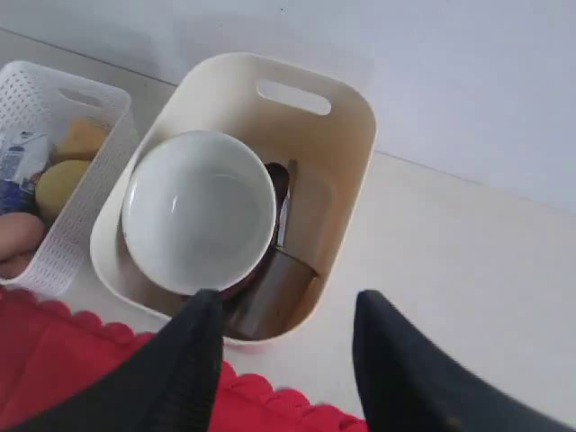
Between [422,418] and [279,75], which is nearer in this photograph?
[422,418]

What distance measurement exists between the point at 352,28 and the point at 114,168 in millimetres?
276

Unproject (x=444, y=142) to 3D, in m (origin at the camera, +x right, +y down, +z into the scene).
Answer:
(0.169, -0.060, 0.477)

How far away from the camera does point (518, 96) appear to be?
0.384 meters

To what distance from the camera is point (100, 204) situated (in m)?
0.463

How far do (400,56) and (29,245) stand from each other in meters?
0.381

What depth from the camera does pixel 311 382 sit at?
0.421 meters

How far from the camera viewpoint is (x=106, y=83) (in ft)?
1.909

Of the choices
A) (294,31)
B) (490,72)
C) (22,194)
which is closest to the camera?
(490,72)

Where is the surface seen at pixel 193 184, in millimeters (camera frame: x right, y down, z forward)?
(-83, -13, 396)

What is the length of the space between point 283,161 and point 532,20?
284 mm

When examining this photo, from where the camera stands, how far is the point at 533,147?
0.433m

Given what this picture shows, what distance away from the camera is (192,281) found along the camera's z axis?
0.344 metres

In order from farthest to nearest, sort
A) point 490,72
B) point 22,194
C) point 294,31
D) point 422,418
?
point 22,194 > point 294,31 > point 490,72 > point 422,418

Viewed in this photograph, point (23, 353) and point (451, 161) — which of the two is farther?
point (451, 161)

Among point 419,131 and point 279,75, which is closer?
point 279,75

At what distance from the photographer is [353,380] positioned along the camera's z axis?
0.423 m

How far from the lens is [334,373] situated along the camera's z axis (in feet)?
1.393

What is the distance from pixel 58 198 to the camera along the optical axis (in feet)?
1.469

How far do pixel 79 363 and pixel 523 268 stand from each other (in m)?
0.455

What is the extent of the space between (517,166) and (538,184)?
38 mm

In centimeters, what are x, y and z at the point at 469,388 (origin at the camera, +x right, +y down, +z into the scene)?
(3.0, 3.1, 7.3)

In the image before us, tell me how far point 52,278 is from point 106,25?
29.8 centimetres
